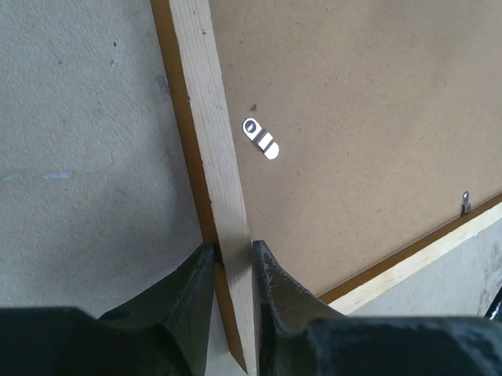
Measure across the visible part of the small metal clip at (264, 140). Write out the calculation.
True span ≈ 2.3 cm
Edge pixels: (245, 119), (277, 155)
Span in the image = √((277 - 245)² + (155 - 119)²) = 48 px
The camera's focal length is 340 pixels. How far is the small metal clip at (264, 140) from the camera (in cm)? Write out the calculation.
Depth = focal length × true span / span in the image = 340 × 2.3 / 48 = 16.3 cm
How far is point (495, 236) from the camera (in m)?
0.31
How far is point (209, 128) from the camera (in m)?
0.13
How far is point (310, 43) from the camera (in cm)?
15.8
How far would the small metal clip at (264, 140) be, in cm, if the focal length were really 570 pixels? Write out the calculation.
Depth = focal length × true span / span in the image = 570 × 2.3 / 48 = 27.3 cm
